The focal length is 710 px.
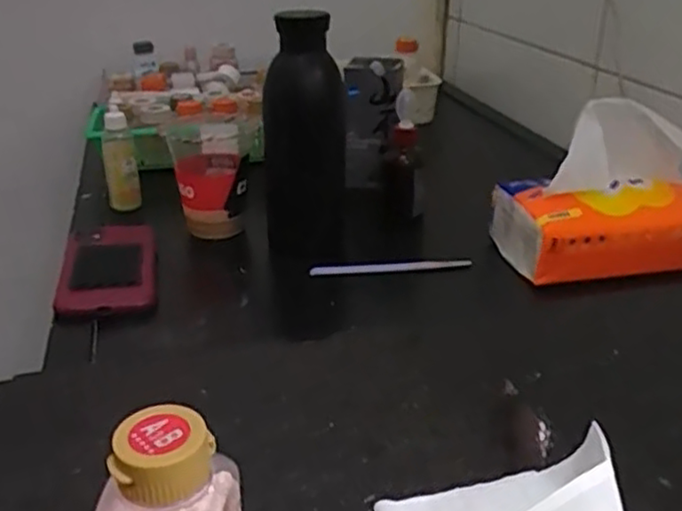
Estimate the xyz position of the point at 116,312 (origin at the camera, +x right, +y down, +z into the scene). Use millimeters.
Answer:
(-177, 45, 559)

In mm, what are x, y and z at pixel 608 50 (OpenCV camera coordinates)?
(298, -229, 797)

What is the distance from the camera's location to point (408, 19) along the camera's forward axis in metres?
1.155

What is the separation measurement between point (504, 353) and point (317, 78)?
29.2 centimetres

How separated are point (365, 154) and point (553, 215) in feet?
0.791

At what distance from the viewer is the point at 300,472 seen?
0.306 metres

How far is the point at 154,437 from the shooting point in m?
0.220

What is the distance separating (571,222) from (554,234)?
0.060ft

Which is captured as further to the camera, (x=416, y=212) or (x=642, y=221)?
(x=416, y=212)

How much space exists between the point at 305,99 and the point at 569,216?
237 mm

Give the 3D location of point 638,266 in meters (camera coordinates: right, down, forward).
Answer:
(0.247, 0.009, 0.600)

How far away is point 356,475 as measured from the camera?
30.2 cm

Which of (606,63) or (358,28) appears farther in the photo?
(358,28)

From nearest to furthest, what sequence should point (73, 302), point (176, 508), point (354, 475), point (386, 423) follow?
point (176, 508) → point (354, 475) → point (386, 423) → point (73, 302)

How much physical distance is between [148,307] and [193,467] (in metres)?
0.367

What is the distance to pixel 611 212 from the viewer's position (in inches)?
23.06

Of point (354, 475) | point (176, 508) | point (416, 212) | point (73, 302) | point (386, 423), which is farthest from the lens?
point (416, 212)

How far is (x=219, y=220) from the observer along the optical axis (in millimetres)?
678

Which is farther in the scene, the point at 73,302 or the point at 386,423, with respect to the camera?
the point at 73,302

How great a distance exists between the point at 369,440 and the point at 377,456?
0.011 meters

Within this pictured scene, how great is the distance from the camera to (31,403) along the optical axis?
1.192 ft

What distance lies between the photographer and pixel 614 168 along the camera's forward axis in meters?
0.593

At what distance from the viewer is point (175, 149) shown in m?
0.658
